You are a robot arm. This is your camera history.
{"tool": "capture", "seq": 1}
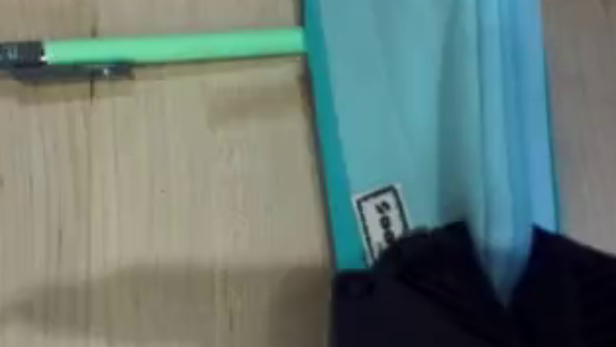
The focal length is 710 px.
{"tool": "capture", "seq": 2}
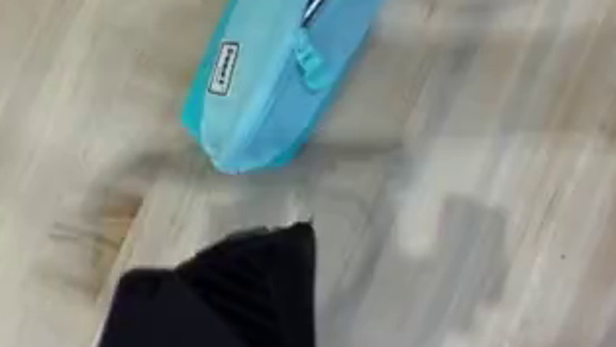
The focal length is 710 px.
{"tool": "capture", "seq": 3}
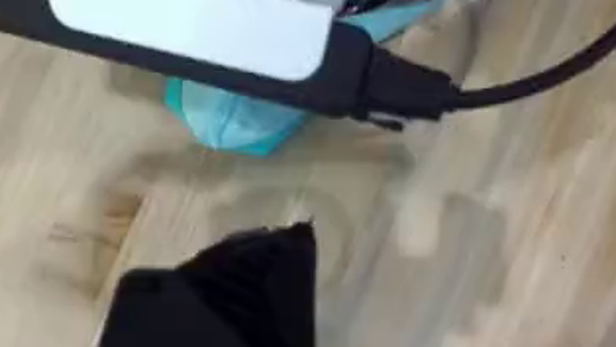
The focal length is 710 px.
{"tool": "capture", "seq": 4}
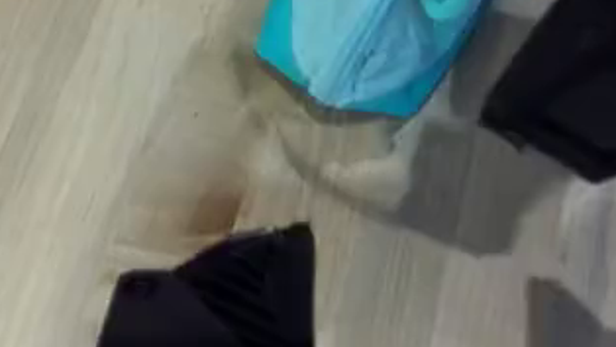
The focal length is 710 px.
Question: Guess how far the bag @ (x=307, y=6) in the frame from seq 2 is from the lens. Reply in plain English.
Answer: From where the picture was taken, the bag @ (x=307, y=6) in the frame from seq 2 is about 39.4 cm away.

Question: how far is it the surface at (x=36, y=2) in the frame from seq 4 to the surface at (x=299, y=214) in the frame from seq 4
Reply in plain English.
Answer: As the crow flies, the surface at (x=36, y=2) in the frame from seq 4 to the surface at (x=299, y=214) in the frame from seq 4 is 15.8 cm.

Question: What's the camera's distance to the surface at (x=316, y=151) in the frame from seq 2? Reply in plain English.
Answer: Measured from the camera, the surface at (x=316, y=151) in the frame from seq 2 is 47.7 cm away.

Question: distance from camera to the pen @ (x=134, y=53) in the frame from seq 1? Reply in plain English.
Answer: Along the camera's viewing axis, the pen @ (x=134, y=53) in the frame from seq 1 is 27.4 cm out.

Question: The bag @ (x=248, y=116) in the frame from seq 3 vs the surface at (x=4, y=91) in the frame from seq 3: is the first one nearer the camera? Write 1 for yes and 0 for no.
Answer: 1

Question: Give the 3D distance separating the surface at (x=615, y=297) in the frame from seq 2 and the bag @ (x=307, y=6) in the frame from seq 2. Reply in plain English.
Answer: The distance separating the surface at (x=615, y=297) in the frame from seq 2 and the bag @ (x=307, y=6) in the frame from seq 2 is roughly 28.8 cm.

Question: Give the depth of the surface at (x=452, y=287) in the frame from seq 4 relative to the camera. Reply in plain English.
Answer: Measured from the camera, the surface at (x=452, y=287) in the frame from seq 4 is 29.7 cm away.

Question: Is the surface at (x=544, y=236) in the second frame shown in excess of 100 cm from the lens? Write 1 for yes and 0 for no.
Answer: 0

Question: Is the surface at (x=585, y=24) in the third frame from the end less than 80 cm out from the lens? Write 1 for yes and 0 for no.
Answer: 1

